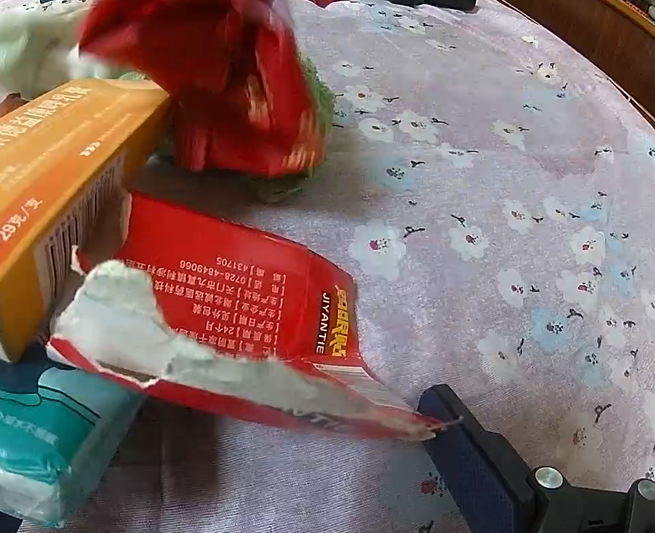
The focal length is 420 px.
Input: How far away does the spot at (220, 375) sit from the point where this was shot? (Unit: mm)
Output: 66 millimetres
Input: Of the spot at (51, 124) and the spot at (490, 221), which has the smaller depth?
Output: the spot at (51, 124)
Input: How much farther than the spot at (151, 246) is the spot at (579, 217) from the camera? (Unit: mm)
Output: 98 millimetres
Input: Depth of the spot at (0, 221) from the viewer? (Unit: mm)
Output: 62 millimetres
